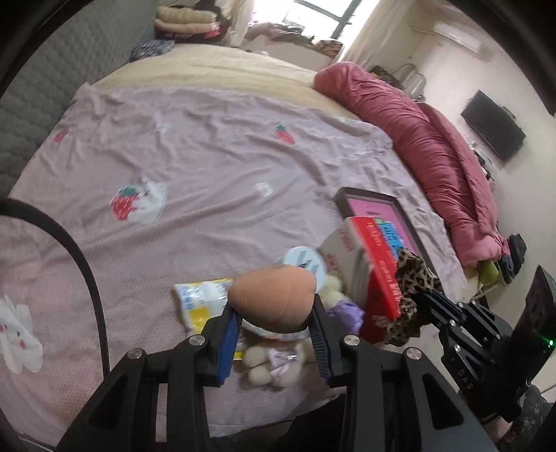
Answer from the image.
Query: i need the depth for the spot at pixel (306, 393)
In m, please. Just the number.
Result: 0.226
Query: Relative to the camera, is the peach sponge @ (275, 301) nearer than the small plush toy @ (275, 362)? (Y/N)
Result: Y.
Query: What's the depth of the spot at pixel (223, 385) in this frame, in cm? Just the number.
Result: 19.5
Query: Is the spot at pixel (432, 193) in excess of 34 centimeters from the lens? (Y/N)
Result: Y.
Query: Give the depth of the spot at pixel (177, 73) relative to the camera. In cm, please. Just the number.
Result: 56.4
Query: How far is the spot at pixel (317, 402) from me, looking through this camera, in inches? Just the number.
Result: 9.5
